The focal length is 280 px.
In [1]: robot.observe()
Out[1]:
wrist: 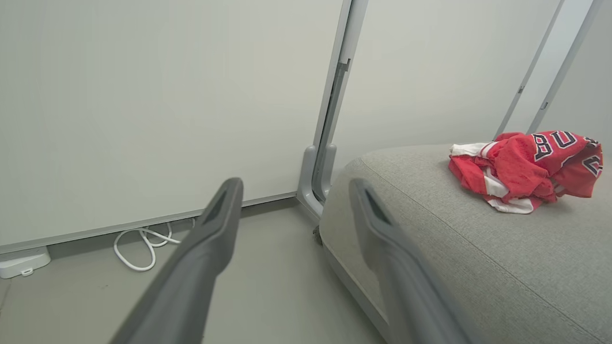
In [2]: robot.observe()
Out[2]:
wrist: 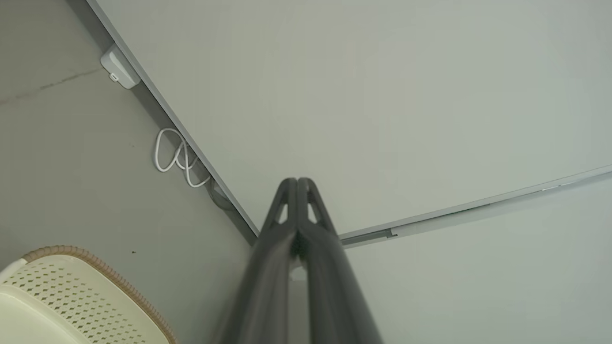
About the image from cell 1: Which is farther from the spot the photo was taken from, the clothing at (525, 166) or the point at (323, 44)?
The point at (323, 44)
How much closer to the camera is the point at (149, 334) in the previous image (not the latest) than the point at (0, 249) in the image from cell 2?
332mm
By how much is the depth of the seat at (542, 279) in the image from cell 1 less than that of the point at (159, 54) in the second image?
306mm
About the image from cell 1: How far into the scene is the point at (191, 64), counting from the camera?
568mm
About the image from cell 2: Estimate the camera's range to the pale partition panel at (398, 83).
649mm
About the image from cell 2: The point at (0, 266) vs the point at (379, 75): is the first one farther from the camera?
Nope
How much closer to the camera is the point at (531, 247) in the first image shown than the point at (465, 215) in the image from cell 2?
491mm
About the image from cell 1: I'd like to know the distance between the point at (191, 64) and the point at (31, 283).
571mm
